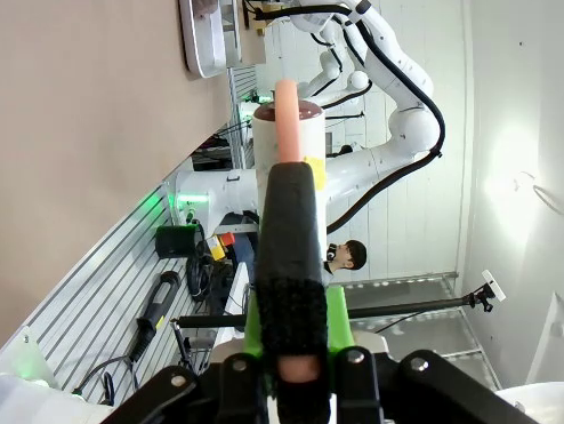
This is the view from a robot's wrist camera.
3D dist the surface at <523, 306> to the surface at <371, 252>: 198 cm.
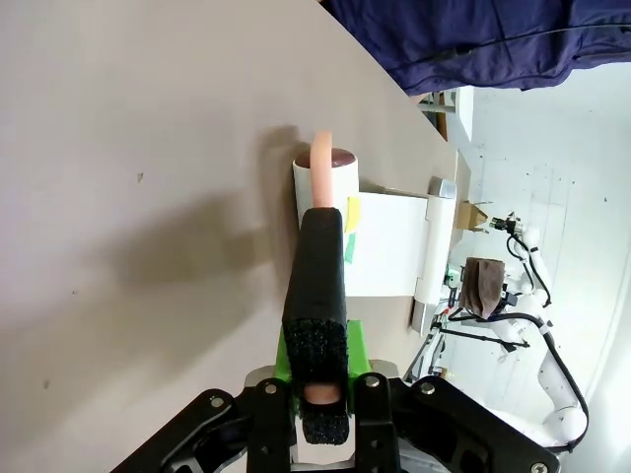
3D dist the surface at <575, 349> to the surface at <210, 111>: 448 cm.
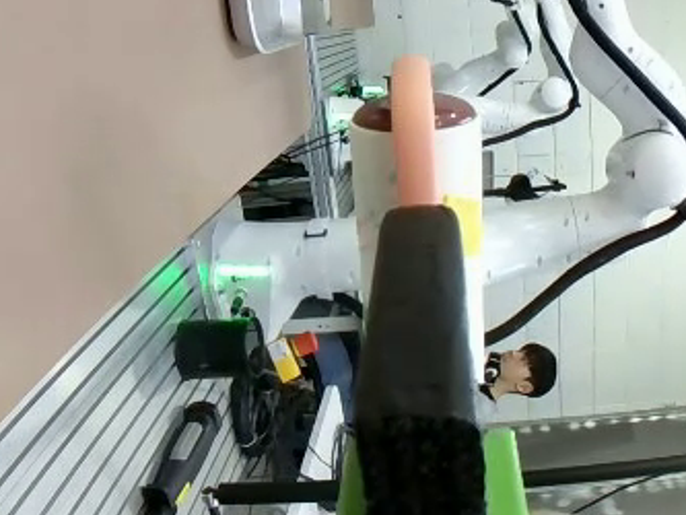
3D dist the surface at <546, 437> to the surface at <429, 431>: 484 cm.
